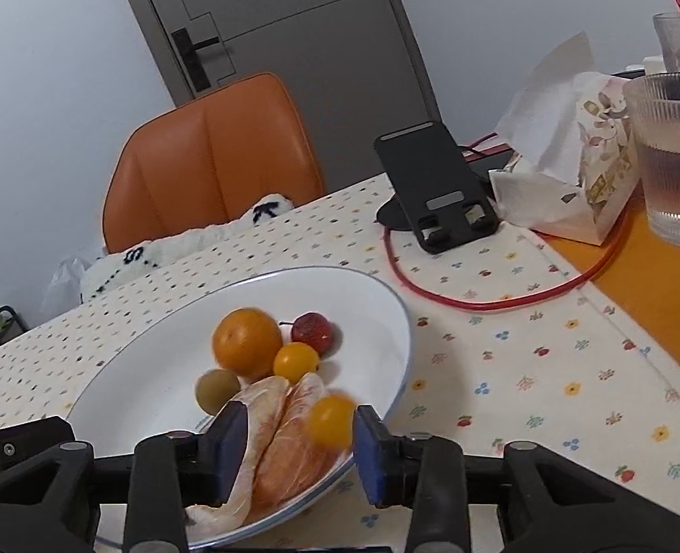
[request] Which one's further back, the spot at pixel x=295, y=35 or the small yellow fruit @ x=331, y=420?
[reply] The spot at pixel x=295, y=35.
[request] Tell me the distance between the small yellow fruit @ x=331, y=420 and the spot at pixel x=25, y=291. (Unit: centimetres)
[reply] 197.4 centimetres.
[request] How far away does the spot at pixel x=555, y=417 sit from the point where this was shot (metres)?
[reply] 0.189 metres.
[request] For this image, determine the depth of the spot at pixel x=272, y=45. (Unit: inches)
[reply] 60.8 inches.
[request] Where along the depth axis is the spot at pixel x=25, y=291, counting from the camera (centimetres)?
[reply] 169.5 centimetres.
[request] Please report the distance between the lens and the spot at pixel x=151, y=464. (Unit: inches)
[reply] 3.1 inches.
